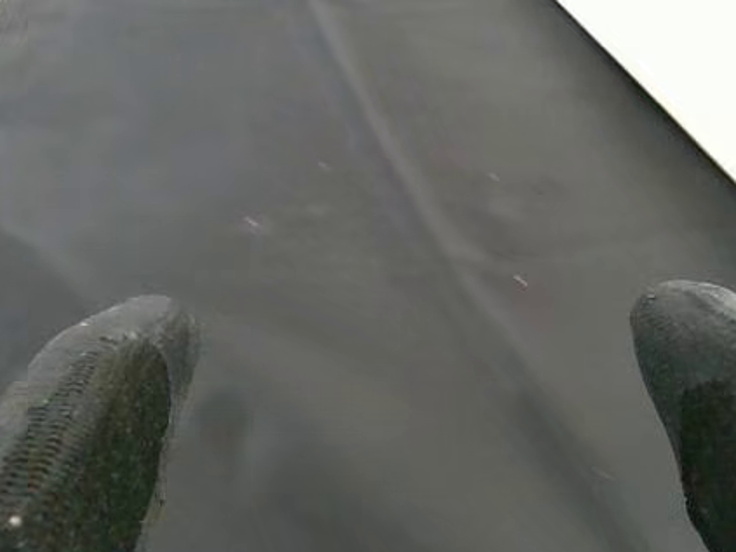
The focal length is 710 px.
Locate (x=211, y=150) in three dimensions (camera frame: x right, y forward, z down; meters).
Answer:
(-0.071, 0.318, -0.057)

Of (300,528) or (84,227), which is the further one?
(84,227)

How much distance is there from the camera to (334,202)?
293mm

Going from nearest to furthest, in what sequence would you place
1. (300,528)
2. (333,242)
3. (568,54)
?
1. (300,528)
2. (333,242)
3. (568,54)

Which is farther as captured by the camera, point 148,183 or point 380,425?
point 148,183

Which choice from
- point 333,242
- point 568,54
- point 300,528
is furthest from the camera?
point 568,54

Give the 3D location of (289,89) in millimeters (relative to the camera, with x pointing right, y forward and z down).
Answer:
(-39, 350, -93)

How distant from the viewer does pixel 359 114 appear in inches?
13.17

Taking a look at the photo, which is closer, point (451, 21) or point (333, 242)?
point (333, 242)

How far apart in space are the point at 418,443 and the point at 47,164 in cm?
20.6

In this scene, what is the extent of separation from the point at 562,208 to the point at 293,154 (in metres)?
0.119

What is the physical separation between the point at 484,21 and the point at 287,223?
19.3 centimetres

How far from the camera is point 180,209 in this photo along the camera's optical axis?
11.42 inches

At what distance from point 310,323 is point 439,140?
11.7 cm

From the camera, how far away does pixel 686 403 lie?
86 millimetres

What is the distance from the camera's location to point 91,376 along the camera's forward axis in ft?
0.242

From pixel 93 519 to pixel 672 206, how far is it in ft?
0.894

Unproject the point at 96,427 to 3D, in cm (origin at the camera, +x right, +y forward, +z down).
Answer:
(-2.6, 7.0, 1.5)

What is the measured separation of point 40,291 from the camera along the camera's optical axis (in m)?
0.257

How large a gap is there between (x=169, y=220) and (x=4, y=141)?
0.099 metres

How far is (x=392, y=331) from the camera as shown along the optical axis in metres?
0.248

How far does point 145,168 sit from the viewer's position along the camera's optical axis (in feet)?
1.014

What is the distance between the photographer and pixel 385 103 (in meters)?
0.340
